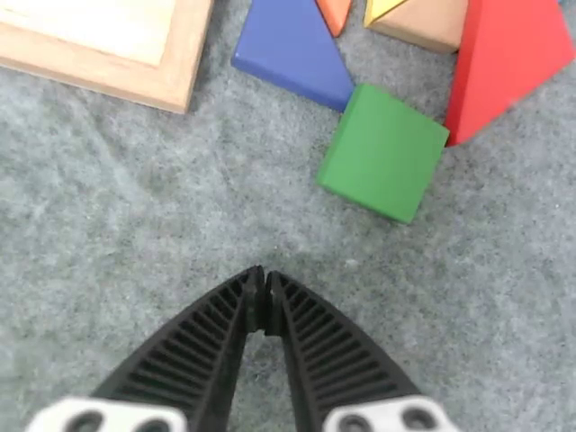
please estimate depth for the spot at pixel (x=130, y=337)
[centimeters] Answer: The spot at pixel (x=130, y=337) sits about 12.6 centimeters away.
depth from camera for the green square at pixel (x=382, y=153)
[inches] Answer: 5.1 inches, roughly.
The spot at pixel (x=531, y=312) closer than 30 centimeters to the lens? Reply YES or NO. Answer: YES
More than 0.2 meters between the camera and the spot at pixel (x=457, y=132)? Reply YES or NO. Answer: NO
